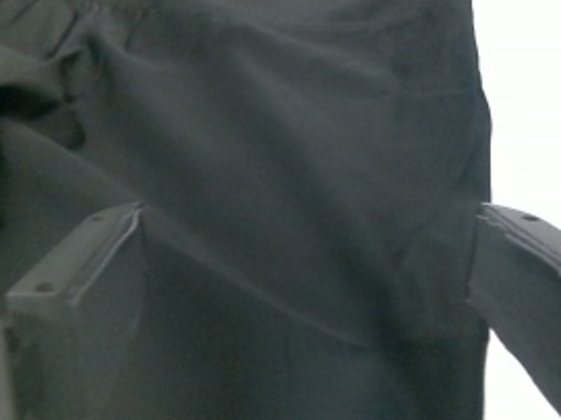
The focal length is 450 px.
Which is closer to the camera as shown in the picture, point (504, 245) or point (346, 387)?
point (504, 245)

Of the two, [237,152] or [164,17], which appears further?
[164,17]

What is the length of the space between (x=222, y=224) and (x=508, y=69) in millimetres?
145

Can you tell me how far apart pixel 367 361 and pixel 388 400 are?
12mm

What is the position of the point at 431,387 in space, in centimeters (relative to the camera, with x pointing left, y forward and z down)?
(-4.2, 12.7, 5.0)

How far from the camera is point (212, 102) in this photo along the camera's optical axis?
19.9 cm

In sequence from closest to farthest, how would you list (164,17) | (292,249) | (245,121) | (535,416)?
(535,416), (292,249), (245,121), (164,17)

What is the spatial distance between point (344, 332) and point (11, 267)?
0.371 feet

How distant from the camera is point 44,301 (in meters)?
0.064

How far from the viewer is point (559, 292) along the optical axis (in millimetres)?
74

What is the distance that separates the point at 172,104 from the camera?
0.199m

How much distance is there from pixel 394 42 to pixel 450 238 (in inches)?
4.13

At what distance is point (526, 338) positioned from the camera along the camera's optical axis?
0.083 metres

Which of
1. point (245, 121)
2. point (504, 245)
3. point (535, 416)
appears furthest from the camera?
point (245, 121)

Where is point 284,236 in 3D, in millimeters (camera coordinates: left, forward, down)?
(-1, 158, 9)

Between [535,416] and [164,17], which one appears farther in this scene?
[164,17]

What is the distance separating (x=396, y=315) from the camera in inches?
5.49

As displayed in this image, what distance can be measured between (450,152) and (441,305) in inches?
2.45

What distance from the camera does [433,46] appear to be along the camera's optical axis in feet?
0.659

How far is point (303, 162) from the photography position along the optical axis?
176mm

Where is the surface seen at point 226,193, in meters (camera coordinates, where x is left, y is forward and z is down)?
(0.020, 0.170, -0.006)

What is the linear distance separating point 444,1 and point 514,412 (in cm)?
17.5

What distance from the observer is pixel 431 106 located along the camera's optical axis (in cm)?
18.7
